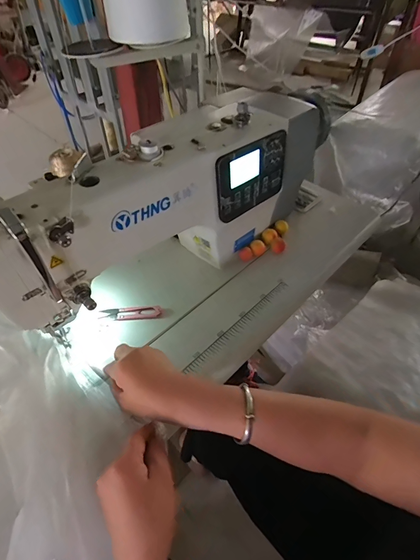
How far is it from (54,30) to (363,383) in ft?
6.07

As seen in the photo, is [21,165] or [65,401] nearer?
[65,401]

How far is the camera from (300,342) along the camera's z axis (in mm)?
1074

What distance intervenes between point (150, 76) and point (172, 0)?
38.3 centimetres

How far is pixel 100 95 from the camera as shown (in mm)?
1518

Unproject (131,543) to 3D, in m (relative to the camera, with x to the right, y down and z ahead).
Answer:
(-0.069, 0.230, 0.278)

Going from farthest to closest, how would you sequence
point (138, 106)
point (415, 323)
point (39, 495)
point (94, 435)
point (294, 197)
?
1. point (138, 106)
2. point (415, 323)
3. point (294, 197)
4. point (94, 435)
5. point (39, 495)

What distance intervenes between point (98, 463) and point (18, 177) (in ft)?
6.90

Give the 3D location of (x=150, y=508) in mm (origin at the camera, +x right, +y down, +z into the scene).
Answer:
(-55, 211, 295)

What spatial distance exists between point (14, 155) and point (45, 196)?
2277 millimetres

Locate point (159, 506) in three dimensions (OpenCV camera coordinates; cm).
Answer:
(-4.8, 21.2, 29.9)

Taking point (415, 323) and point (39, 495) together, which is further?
point (415, 323)

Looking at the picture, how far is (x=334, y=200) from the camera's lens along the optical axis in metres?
0.69

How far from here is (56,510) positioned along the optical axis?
0.30 meters

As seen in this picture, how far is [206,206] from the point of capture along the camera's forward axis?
0.47m

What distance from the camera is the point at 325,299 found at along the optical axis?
106.0 centimetres

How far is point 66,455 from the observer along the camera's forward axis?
1.124 ft

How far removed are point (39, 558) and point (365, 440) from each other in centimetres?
32.8

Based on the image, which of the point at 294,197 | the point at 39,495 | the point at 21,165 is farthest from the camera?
the point at 21,165

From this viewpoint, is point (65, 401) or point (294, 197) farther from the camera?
point (294, 197)

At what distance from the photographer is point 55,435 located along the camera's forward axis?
35.6cm

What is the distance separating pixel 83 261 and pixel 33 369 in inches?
7.04

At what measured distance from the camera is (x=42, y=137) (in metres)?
2.32
